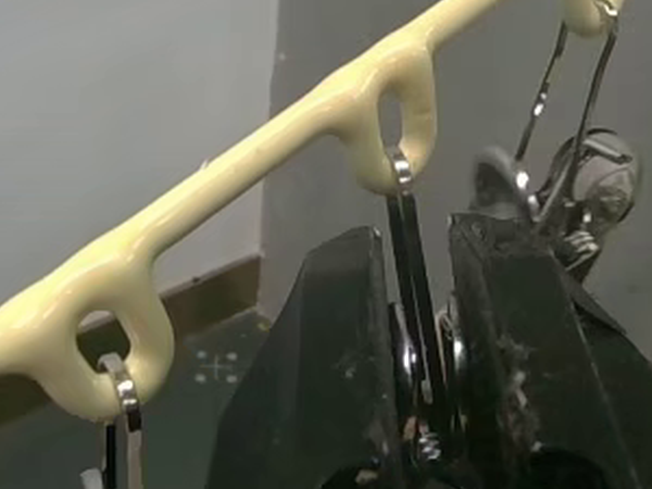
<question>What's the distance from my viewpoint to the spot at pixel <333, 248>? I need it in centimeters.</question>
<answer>9.1 cm</answer>
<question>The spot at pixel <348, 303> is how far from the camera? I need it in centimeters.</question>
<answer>8.3 cm</answer>
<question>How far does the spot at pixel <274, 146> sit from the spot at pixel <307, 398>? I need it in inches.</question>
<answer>1.3 in</answer>
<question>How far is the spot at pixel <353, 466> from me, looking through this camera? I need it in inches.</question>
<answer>2.6 in</answer>
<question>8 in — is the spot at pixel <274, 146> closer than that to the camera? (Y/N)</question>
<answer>Y</answer>
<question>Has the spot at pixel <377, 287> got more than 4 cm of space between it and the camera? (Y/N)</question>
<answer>Y</answer>
